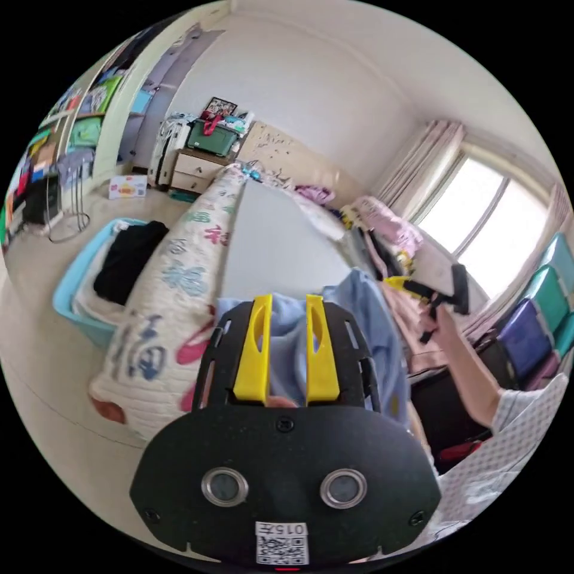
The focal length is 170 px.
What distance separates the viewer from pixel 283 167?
179.0cm

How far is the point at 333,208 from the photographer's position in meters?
2.07

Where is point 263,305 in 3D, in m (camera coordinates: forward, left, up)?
(0.109, 0.017, -0.009)

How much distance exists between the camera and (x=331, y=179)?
2010 millimetres

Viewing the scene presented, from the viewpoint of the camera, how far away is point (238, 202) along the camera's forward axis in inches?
27.69

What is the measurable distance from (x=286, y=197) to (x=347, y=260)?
89.3cm

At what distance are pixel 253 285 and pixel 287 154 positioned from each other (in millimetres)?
2185

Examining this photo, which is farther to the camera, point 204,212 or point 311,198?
point 311,198

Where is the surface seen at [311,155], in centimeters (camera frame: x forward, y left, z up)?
(174.5, -29.2, 178.9)

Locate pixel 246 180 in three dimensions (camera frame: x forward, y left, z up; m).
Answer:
(1.161, 0.348, 0.911)

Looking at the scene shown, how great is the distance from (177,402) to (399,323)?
2.214 feet

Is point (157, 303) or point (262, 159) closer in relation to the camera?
point (157, 303)

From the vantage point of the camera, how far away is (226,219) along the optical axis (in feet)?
1.73

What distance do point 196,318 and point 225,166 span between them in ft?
5.60

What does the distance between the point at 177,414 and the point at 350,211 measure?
7.070ft

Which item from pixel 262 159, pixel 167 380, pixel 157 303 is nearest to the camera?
pixel 167 380

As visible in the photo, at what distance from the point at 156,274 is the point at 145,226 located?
53.4 centimetres

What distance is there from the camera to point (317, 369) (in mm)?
69

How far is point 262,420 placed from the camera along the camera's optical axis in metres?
0.05

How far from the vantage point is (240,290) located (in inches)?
12.02

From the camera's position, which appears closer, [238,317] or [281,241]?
[238,317]

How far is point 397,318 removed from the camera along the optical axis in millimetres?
560

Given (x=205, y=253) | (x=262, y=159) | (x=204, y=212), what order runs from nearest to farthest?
(x=205, y=253), (x=204, y=212), (x=262, y=159)
